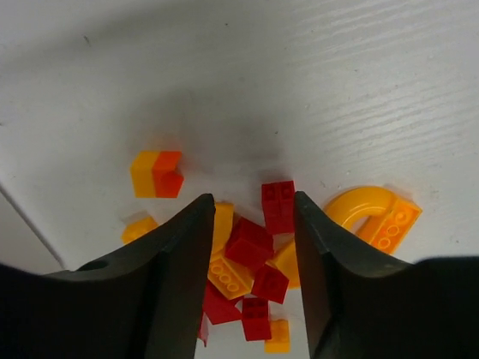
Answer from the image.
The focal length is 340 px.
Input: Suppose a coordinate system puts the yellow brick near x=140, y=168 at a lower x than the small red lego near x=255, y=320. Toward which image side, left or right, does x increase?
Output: Right.
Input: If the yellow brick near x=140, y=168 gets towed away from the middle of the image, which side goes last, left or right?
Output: Right.
